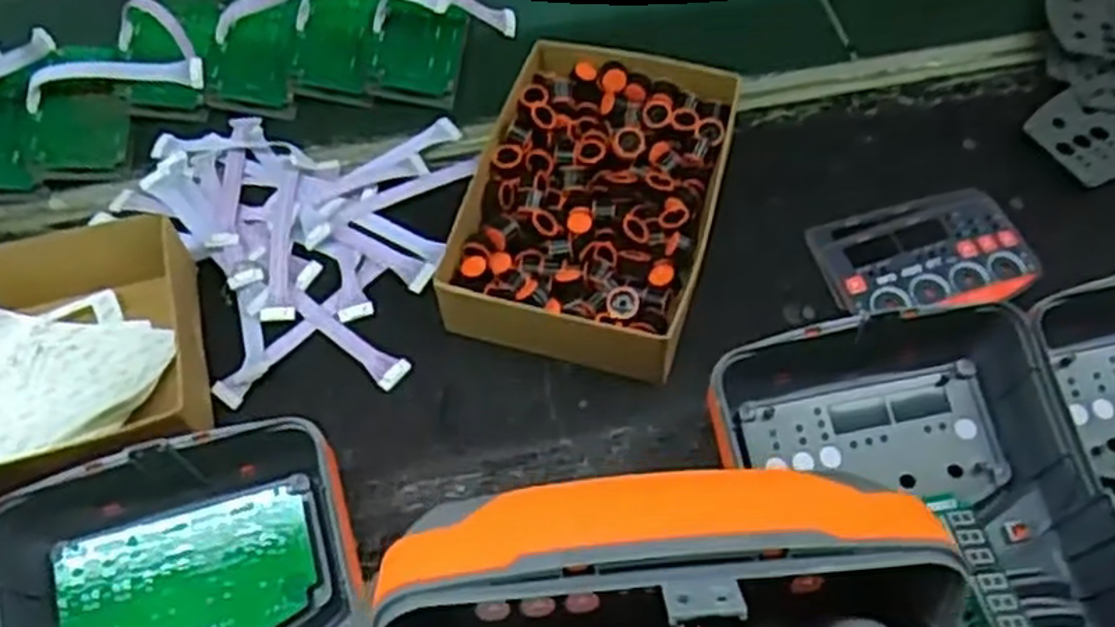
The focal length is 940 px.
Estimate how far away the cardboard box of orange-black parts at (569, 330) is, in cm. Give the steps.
Opposite edges: (624, 50), (545, 357)
Physical span ~ 24.3 cm
Apparent span = sqrt((624 - 545)**2 + (357 - 50)**2) = 317 px
Distance = focal length * physical span / apparent span = 940 * 24.3 / 317 = 72.1 cm
